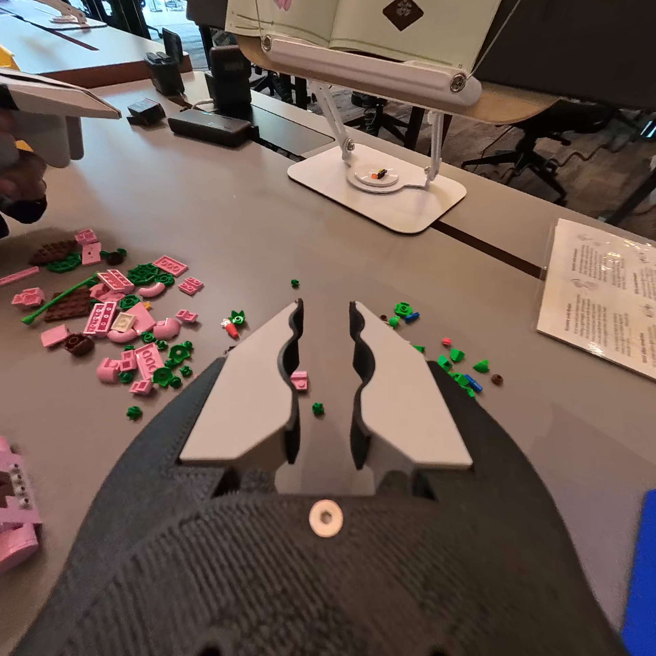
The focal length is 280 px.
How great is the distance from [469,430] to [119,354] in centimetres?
25.0

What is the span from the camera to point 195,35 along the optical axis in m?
4.056

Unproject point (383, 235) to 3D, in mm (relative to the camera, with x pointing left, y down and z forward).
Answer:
(-66, -109, 326)

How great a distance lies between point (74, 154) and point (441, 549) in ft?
1.296

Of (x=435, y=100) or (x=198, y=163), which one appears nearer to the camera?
(x=435, y=100)

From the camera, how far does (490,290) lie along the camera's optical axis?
0.911 feet

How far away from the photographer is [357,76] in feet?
0.803

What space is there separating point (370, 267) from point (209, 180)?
0.269 m

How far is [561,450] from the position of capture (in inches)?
7.40

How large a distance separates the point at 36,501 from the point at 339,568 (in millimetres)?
215

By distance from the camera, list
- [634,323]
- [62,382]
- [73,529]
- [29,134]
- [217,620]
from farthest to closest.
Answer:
[634,323] > [29,134] > [62,382] > [73,529] > [217,620]

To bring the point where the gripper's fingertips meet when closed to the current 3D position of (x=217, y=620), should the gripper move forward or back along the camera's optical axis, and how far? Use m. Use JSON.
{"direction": "back", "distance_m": 0.114}

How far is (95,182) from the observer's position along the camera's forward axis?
0.369 meters

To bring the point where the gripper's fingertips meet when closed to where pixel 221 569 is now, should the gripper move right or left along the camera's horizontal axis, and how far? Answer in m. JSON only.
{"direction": "left", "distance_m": 0.017}

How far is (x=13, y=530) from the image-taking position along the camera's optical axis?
0.139 meters

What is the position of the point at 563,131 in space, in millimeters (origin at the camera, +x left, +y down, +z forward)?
(-1275, -1067, 1492)

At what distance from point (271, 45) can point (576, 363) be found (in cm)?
39.9

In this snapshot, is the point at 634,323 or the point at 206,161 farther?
the point at 206,161

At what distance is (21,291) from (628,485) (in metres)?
0.496

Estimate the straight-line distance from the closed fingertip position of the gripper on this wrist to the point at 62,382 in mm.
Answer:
209

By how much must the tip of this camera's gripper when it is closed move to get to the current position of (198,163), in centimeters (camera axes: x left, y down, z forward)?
(19.5, -23.2, 26.1)

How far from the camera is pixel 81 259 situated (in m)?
0.277

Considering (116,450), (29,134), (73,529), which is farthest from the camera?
(29,134)

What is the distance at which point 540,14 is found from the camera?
0.183m

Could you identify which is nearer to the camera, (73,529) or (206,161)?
(73,529)

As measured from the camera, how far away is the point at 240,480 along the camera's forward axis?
0.065 meters

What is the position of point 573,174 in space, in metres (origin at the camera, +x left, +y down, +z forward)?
(-1.825, -1.143, 2.043)
